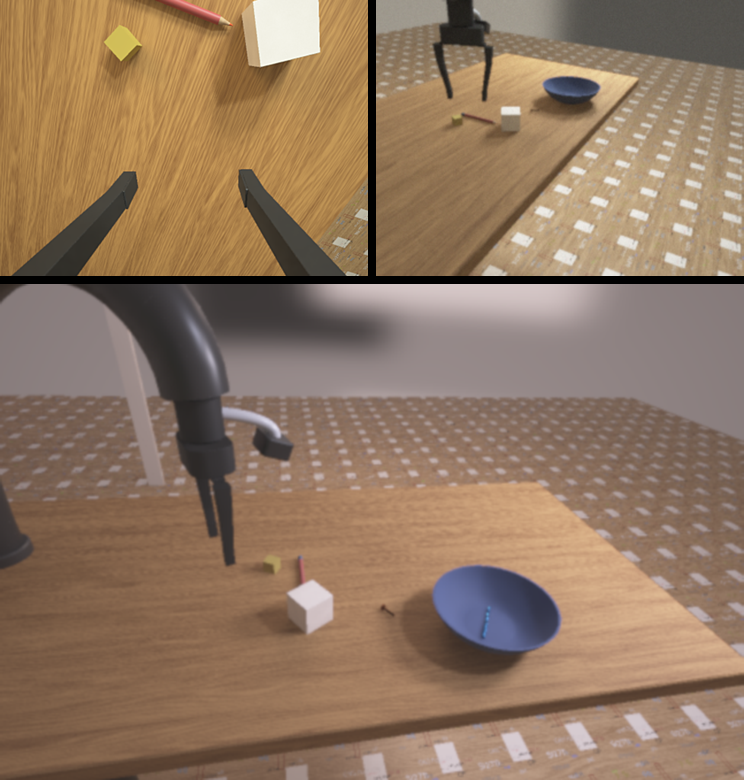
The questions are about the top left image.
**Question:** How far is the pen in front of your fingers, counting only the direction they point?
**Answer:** About 3.9 inches along the axis.

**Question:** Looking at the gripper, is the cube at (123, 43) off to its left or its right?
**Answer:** My answer: left.

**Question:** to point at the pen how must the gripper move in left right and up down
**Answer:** Approximately 0.2 inches right and 4.4 inches up.

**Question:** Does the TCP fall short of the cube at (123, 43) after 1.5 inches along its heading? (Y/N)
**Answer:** Y

